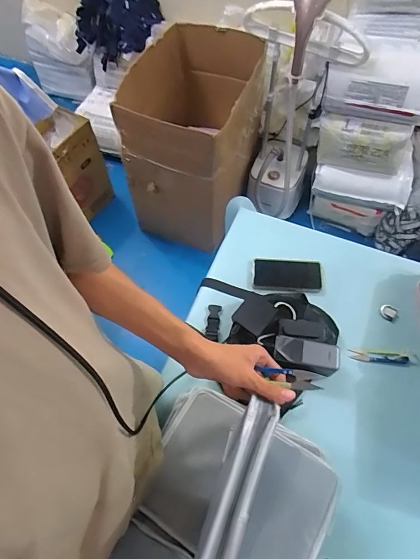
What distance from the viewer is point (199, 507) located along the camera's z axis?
1.972ft

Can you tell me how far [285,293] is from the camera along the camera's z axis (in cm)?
84.9

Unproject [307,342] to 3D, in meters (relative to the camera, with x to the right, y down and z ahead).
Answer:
(0.197, 0.127, 0.760)

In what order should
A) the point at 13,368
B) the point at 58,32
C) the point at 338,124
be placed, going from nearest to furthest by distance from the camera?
the point at 13,368, the point at 338,124, the point at 58,32

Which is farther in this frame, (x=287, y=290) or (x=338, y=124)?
(x=338, y=124)

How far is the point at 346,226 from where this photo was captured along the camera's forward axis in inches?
71.03

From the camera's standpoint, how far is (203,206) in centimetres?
151.9

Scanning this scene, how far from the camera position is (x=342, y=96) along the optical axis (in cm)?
131.7

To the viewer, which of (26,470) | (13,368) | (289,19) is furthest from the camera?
(289,19)

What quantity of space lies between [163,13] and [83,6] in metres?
0.377

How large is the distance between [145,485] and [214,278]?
45.1 centimetres

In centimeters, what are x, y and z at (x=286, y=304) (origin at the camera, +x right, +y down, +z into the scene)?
(16.9, 5.6, 82.4)

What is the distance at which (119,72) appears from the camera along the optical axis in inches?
75.83

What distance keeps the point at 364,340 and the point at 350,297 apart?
0.106 metres

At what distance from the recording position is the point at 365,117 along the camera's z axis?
135.3 cm

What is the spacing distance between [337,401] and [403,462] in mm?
157

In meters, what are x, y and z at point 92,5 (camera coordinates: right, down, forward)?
(-0.545, -1.275, 1.745)

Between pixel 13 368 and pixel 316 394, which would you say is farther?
pixel 316 394

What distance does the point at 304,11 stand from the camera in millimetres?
1186

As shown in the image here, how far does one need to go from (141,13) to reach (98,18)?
0.661 ft

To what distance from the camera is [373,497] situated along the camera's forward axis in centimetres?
68.6

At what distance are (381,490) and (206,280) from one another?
1.772 feet

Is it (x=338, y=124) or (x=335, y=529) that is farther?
(x=338, y=124)
